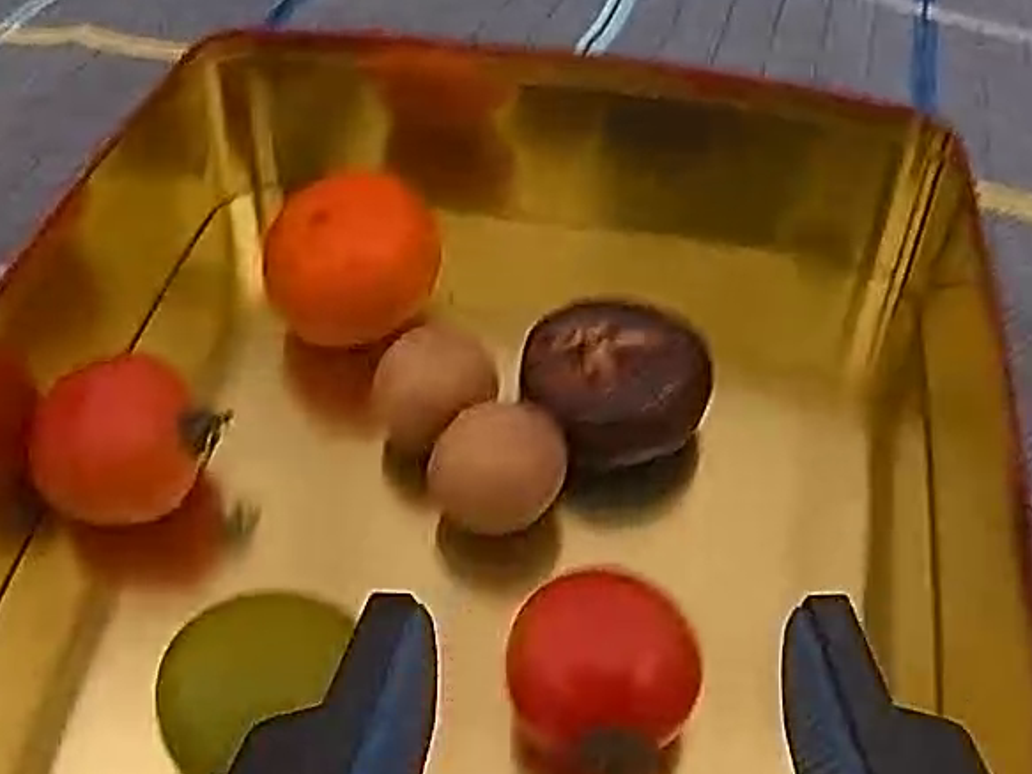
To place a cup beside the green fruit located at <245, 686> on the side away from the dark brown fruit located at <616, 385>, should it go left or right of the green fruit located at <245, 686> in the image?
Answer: Left
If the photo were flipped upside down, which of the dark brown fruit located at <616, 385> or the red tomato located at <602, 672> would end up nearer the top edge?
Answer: The red tomato
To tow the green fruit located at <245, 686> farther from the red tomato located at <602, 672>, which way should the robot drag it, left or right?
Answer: Left
